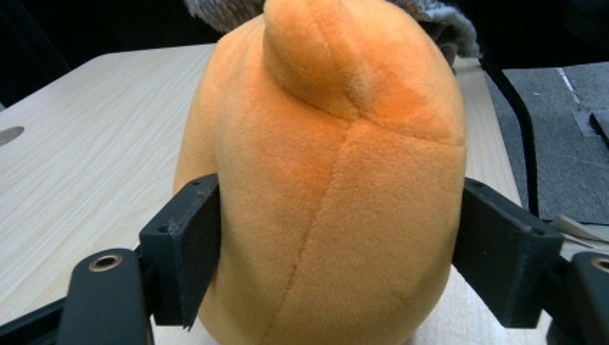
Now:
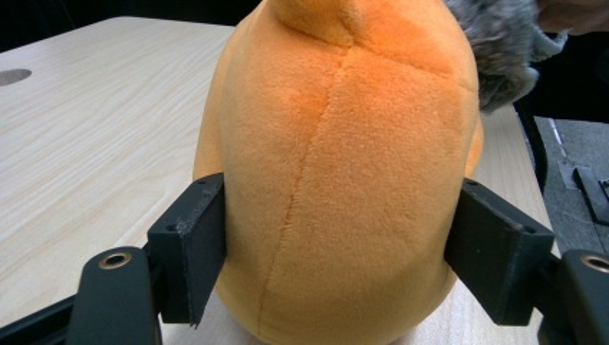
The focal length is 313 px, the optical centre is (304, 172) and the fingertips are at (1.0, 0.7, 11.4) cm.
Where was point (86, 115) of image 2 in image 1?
[75, 162]
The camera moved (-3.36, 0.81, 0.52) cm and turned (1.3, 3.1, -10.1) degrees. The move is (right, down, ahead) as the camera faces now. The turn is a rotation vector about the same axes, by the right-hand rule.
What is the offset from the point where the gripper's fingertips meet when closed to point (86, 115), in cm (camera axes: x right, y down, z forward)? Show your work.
Match in image 1: (75, 162)
Lens distortion: small
Without the rotation = (75, 162) rotated by (-1.3, -3.1, 10.1) degrees = (53, 126)
Disparity in x = 53 - 86 = -33 px
Pixels from centre = 53 - 304 = -251 px
Depth = (focal length * move right - pixels from centre * move ahead) / disparity = (313 * (-3.36) - (-251) * 0.52) / (-33) = (-1051.68 - (-130.52)) / (-33) = -921.16 / (-33) = 27.9 cm
Right of the camera: about -19.7 cm
Down from the camera: about -5.1 cm
Offset = (right, down, depth) - fingertips = (-19.7, -5.1, 27.9) - (1.0, 0.7, 11.4) = (-20.7, -5.8, 16.5) cm
Between the fingers? no
